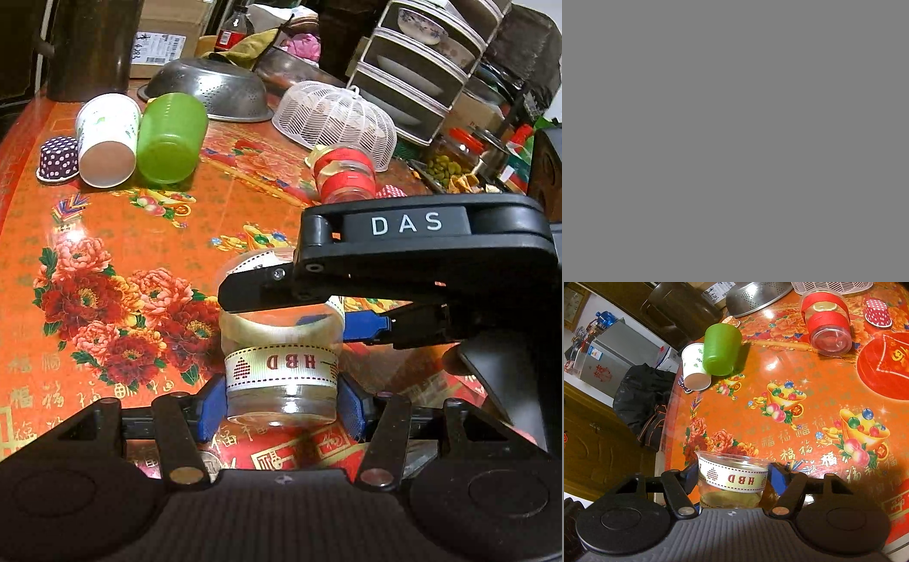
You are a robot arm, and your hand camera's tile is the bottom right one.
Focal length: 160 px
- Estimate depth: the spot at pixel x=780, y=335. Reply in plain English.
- The range from the camera to the spot at pixel x=780, y=335 is 9.5 in.
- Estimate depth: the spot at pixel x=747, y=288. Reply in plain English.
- The range from the camera to the spot at pixel x=747, y=288 is 12.4 in.
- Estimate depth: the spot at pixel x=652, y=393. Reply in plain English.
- The range from the camera to the spot at pixel x=652, y=393 is 38.4 in.
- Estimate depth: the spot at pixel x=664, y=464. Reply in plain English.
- The range from the camera to the spot at pixel x=664, y=464 is 11.8 in.
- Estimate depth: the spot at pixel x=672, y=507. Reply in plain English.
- The range from the camera to the spot at pixel x=672, y=507 is 2.3 in.
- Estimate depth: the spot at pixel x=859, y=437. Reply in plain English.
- The range from the camera to the spot at pixel x=859, y=437 is 4.7 in.
